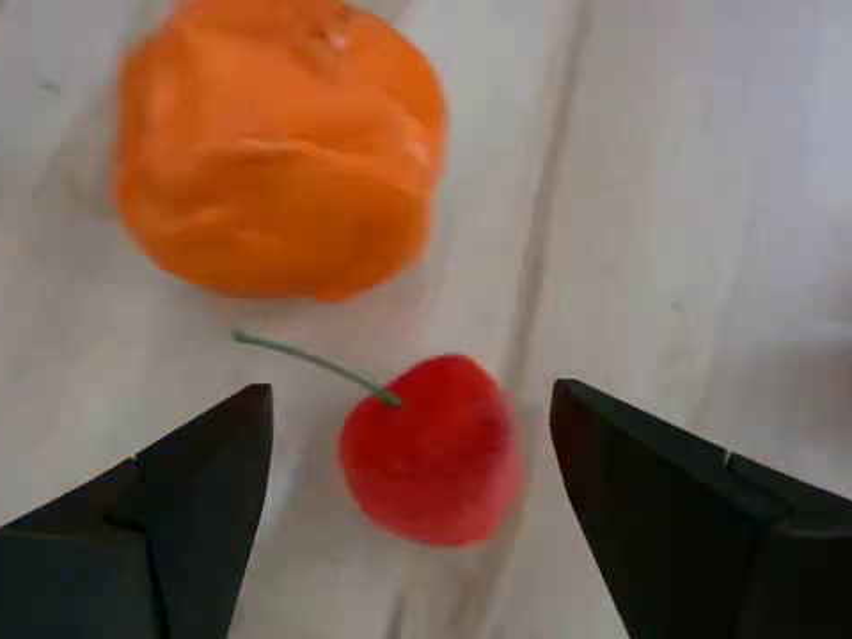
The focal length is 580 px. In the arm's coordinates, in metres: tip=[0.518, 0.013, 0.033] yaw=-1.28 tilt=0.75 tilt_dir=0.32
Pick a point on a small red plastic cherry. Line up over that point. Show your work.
Small red plastic cherry: at (430, 449)
Going straight down, the gripper lands at: (423, 422)
Gap right in the image ~ 0.001 m
Gap up in the image ~ -0.006 m
Image right, in the arm's axes = (cos(yaw), sin(yaw)) = (cos(-1.28), sin(-1.28)) = (0.287, -0.958)
Image up, in the arm's axes = (-sin(yaw), cos(yaw)) = (0.958, 0.287)
Move = gap right * image right + gap up * image up = 0.001 * (0.287, -0.958) + (-0.006) * (0.958, 0.287) = (-0.005, -0.003) m
Target = tip + move = (0.518, 0.013) + (-0.005, -0.003) = (0.513, 0.010) m
Distance to move = sqrt((-0.005)**2 + (-0.003)**2) = 0.006 m
Lined up before moving (within 0.02 m)? 0.006 < 0.02, so yes
